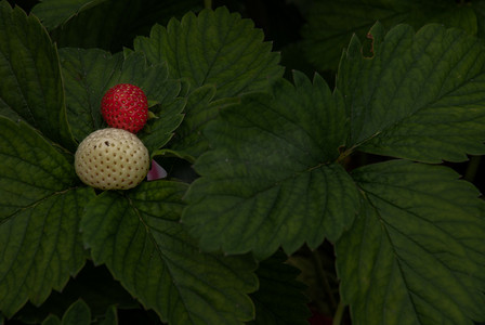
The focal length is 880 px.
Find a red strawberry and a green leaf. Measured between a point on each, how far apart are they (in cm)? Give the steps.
Red strawberry: pixel (125, 107), depth ≈ 30.3 cm
Green leaf: pixel (273, 172), depth ≈ 30.4 cm
Difference across the image ≈ 5.6 cm
Depth difference = 30.4 − 30.3 = 0.1 cm
Straight-line distance = √(difference across the image² + depth difference²) = √(5.6² + 0.1²) = 5.6 cm
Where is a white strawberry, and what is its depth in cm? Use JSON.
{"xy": [112, 159], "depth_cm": 29.1}
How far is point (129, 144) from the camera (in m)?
0.29
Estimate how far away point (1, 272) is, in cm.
29.0
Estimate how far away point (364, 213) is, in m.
0.31
